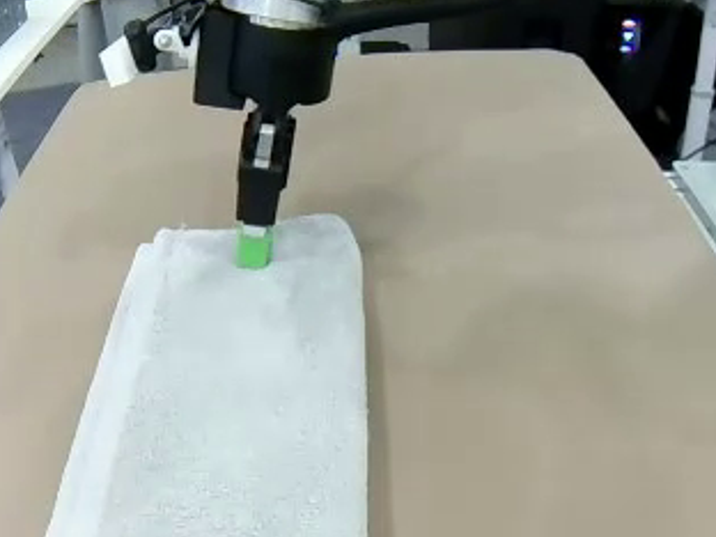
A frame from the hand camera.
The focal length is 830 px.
The spot at 471,239 and the spot at 306,439: which is further from the camera? The spot at 471,239.
How far off is the spot at 471,239 from the spot at 306,439? 236mm.
Relative to the camera, is the spot at 56,349 farther off than the spot at 641,175? Return a boolean. False
between the spot at 141,251 and the spot at 53,83 which is further from camera The spot at 53,83.
How far into the scene is the spot at 517,226, counting from the camera? 639mm.
Find the real distance, not the image one, between the spot at 56,349 and the spot at 141,251. 118mm.
